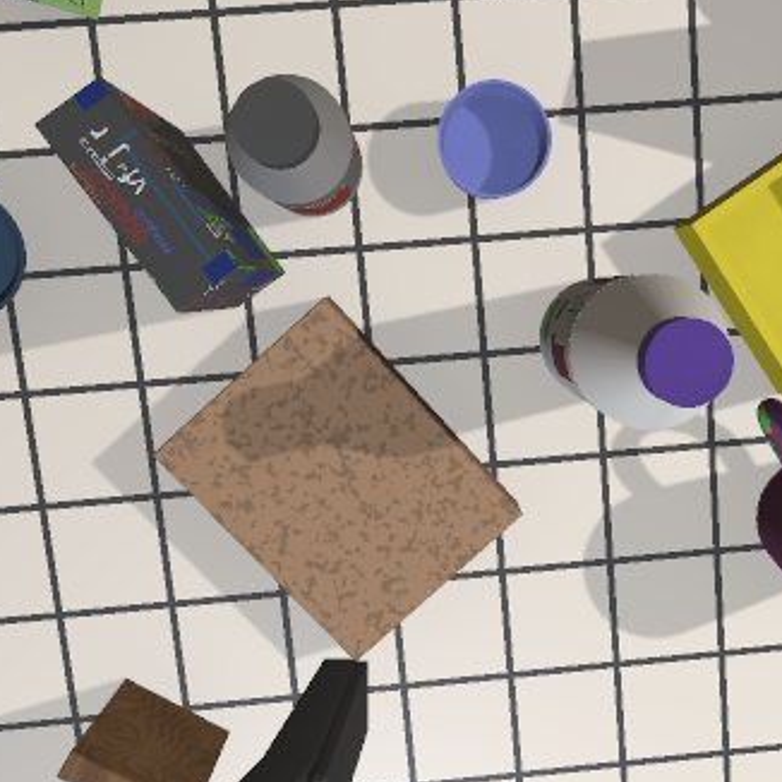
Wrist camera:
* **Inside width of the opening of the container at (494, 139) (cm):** 4.9
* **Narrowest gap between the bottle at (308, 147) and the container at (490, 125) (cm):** 3.6
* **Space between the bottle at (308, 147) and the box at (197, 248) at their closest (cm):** 1.6
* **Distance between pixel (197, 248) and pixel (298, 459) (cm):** 13.3
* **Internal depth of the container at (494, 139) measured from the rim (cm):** 2.2
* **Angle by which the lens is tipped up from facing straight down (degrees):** 6
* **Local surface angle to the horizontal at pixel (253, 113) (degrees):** 0
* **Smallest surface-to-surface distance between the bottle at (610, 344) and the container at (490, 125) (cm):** 5.1
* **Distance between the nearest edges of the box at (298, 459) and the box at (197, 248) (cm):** 2.3
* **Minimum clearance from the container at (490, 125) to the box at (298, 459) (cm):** 8.0
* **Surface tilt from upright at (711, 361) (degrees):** 90
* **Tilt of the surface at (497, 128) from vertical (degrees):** 90
